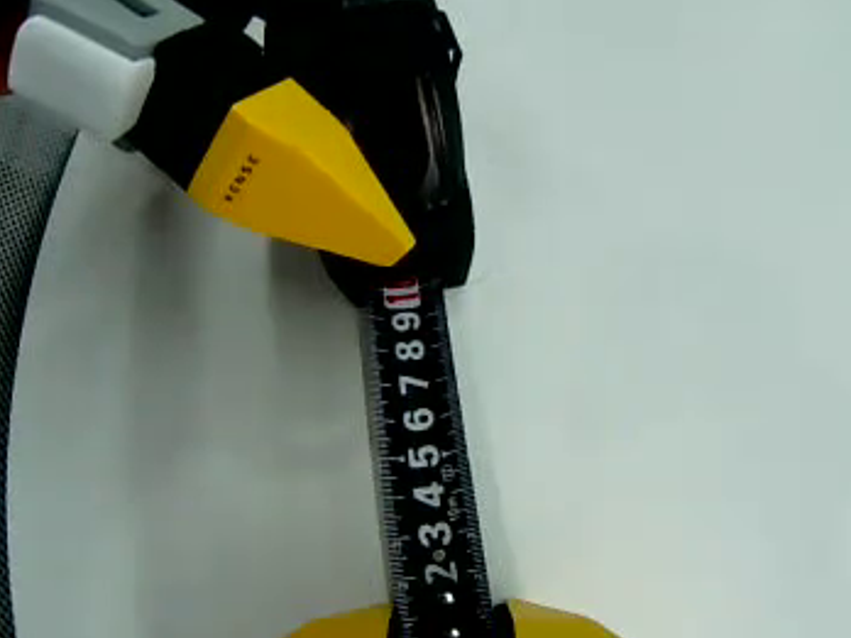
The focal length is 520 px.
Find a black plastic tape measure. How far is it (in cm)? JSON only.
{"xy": [438, 583], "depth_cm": 11.2}
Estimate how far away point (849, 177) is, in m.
0.166
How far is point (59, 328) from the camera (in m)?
0.170
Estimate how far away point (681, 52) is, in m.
0.197
